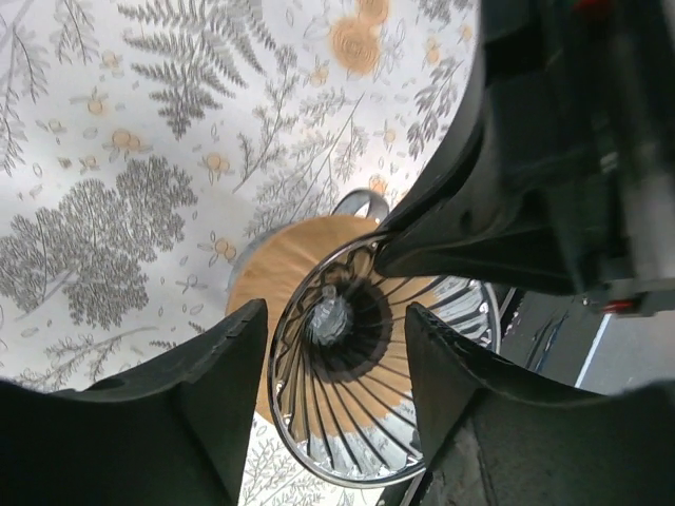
<question>What distance separates the dripper seen at column 343, row 423 from the spot at column 179, row 443?</question>
<answer>142 mm</answer>
<question>How far back from the lens is the spot at column 191, row 472?</question>
<answer>75 mm</answer>
<question>how far away is the spot at column 191, row 472 from the spot at column 587, row 346</question>
<answer>491 mm</answer>
<question>Please compare the spot at column 478, row 175 and the dripper seen at column 343, row 423 and say which is nearer to the camera.</question>
<answer>the spot at column 478, row 175</answer>
<question>Range to the spot at column 587, row 346?</question>
<answer>455 mm</answer>
